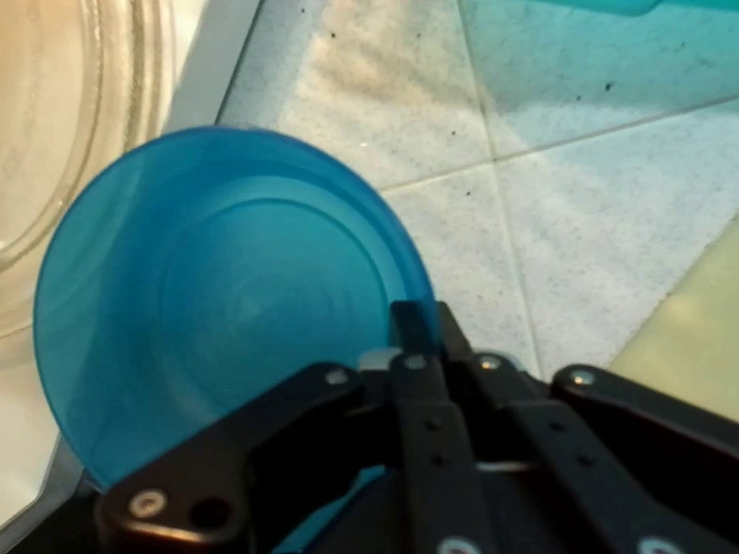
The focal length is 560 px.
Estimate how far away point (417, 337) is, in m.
0.14
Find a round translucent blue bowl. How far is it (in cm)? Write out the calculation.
Position in the image: (232, 262)
Opposite edges: (37, 359), (377, 193)
Apparent span = √((377 - 37)² + (359 - 193)²) = 378 px
Actual span ≈ 11.2 cm
Depth = focal length × actual span / apparent span = 560 × 11.2 / 378 = 16.6 cm
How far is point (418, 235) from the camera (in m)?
0.22
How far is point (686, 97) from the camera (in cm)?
18.6
